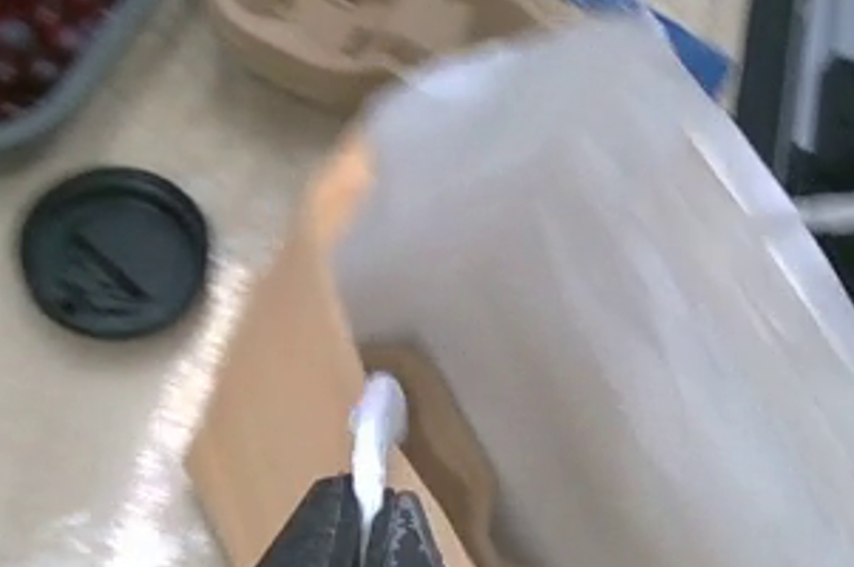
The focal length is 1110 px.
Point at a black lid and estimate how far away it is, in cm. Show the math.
Position in the image: (114, 236)
Edge pixels: (21, 253), (205, 253)
Size in the image = 205 - 21 = 184 px
Actual size ≈ 8.6 cm
Depth = focal length · actual size / size in the image = 1110 · 8.6 / 184 = 51.9 cm
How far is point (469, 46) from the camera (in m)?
0.569
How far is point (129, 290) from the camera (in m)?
0.528
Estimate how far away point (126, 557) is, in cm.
49.6
